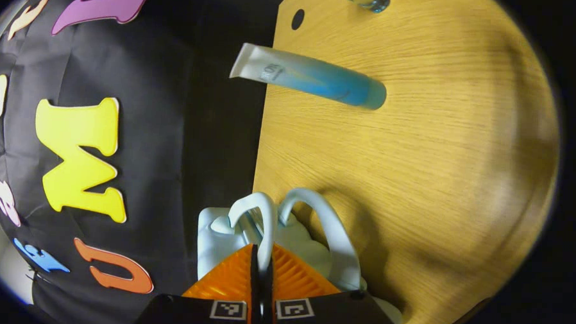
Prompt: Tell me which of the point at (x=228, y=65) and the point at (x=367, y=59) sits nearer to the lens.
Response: The point at (x=367, y=59).

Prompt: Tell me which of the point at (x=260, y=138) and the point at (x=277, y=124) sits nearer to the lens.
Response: The point at (x=277, y=124).

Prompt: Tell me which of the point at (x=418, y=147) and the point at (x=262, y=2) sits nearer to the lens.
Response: The point at (x=418, y=147).

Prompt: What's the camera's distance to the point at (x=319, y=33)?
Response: 209 millimeters.

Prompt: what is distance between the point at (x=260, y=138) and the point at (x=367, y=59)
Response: 305 millimeters.

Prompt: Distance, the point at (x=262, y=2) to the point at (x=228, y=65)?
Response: 220 millimeters.

